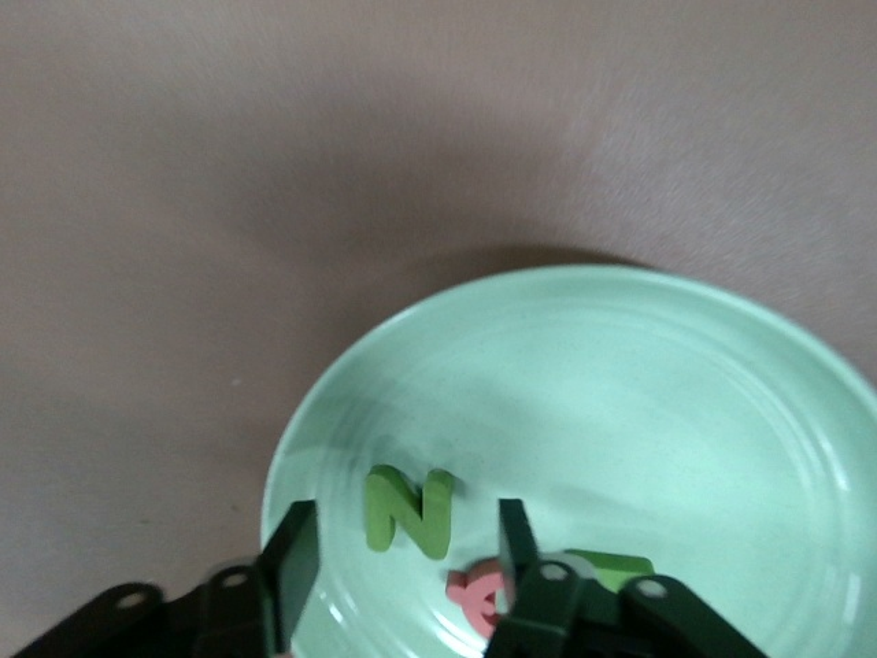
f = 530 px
Am I, at my fingertips, closer than 3 centimeters to the green letter at 407,512? Reply YES or NO.
Answer: YES.
For the pale mint round plate at 658,413, what's the left/right correction for the gripper?
Answer: Right: 7.8 centimeters.
What's the distance between the gripper's fingertips and the pink letter at 480,598?
Answer: 5.0 centimeters.
Looking at the wrist camera feed, what's the up/down separation between the pale mint round plate at 658,413 and the gripper's pointing line?
Answer: Up: 3.4 centimeters.
If I'm looking through this camera, how far away is the pale mint round plate at 658,413?
Answer: 16.5 centimeters.
